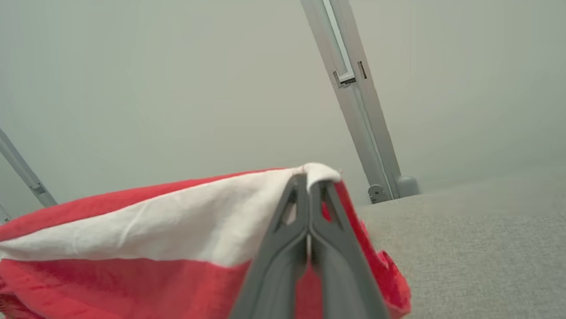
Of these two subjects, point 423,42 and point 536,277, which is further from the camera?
point 423,42

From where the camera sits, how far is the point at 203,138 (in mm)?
784

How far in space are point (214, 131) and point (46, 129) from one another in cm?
52.5

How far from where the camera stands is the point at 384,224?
0.379m

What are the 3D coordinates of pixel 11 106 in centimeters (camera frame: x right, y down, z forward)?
(-76.1, -15.0, 91.7)

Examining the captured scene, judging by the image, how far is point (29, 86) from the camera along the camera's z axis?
864mm

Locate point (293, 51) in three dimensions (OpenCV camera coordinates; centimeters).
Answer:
(2.2, -21.2, 63.2)

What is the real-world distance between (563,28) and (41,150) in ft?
4.164

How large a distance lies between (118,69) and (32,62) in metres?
0.262

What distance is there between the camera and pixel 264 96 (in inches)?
27.20

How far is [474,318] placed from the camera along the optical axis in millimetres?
227

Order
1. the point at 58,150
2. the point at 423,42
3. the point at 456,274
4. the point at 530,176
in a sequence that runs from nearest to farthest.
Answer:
1. the point at 456,274
2. the point at 530,176
3. the point at 423,42
4. the point at 58,150

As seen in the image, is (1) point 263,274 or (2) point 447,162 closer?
(1) point 263,274

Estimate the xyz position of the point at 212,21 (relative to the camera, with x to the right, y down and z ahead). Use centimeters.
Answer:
(-13.9, -27.5, 64.9)

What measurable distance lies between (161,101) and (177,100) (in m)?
0.042

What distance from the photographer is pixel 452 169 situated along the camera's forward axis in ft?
2.135

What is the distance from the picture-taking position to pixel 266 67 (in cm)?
66.2

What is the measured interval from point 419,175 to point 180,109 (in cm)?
55.9

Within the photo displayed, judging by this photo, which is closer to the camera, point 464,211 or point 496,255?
point 496,255

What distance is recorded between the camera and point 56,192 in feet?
3.389

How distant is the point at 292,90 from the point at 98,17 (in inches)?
18.20

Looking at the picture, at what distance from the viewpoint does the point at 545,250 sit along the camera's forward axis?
0.830 feet

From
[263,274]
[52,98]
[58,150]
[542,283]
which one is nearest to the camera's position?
[263,274]
